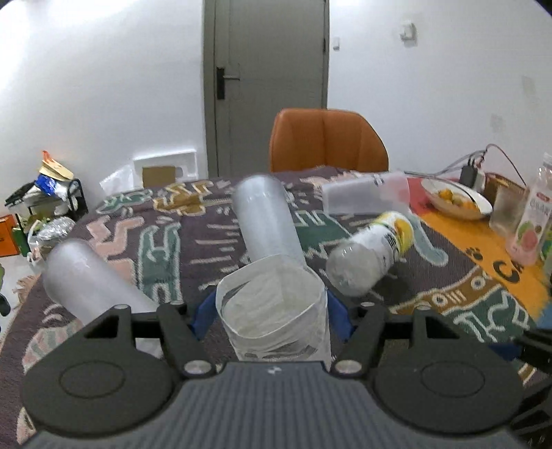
Prompt: Measure how much further back the spot at (203, 208) is relative to the spot at (468, 311). Answer in meters.
Response: 0.219 m.

Prompt: Length of the straight line joining the spot at (468, 311) and the spot at (332, 211), in meters?
Response: 0.282 m.

Prompt: Give me the range from the camera to the spot at (233, 157). Answer in meters.
Response: 1.765 m.

